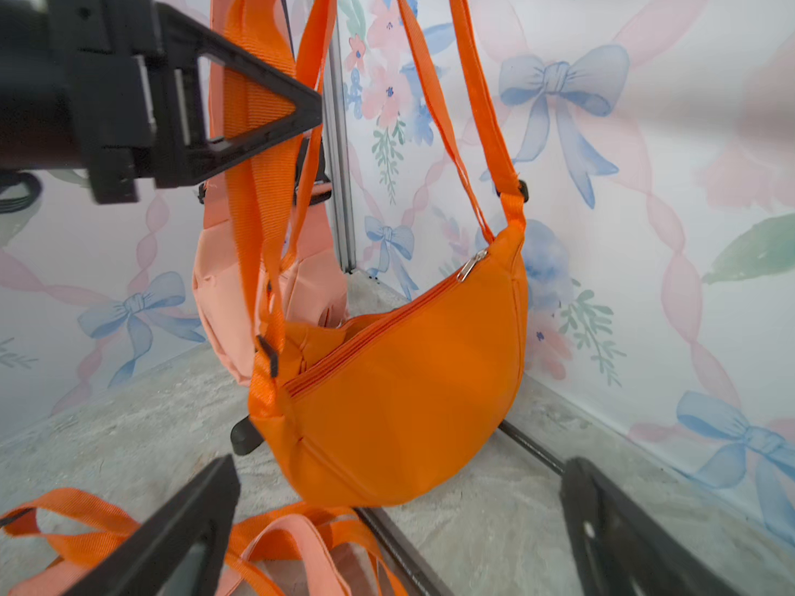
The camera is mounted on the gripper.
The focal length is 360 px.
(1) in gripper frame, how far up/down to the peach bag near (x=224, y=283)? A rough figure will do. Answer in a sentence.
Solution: The TCP, moving up or down in the gripper's frame to center on the peach bag near (x=224, y=283), needs to go 134 mm down.
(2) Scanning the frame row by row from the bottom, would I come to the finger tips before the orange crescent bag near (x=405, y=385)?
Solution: Yes.
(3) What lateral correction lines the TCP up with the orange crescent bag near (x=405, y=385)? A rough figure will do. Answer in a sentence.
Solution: The TCP must translate sideways to align with the orange crescent bag near (x=405, y=385), by 3 mm left.
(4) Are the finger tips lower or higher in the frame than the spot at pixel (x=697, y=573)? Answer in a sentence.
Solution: In the frame, the finger tips appear higher than the spot at pixel (x=697, y=573).
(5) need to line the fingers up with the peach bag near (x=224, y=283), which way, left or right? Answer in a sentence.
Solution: The peach bag near (x=224, y=283) lies to the gripper's left.
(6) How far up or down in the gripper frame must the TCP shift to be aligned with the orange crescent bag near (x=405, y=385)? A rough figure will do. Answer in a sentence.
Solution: The up/down offset of the orange crescent bag near (x=405, y=385) from the tool axis, in the tool frame, is 143 mm down.
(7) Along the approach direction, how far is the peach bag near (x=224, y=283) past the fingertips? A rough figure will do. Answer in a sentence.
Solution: Counting only the direction the gripper points, the peach bag near (x=224, y=283) is ahead of the jaw tips by 346 mm.
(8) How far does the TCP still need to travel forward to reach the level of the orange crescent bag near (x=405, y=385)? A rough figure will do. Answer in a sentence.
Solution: The fingertips would come level with the orange crescent bag near (x=405, y=385) after a forward move of 186 mm.
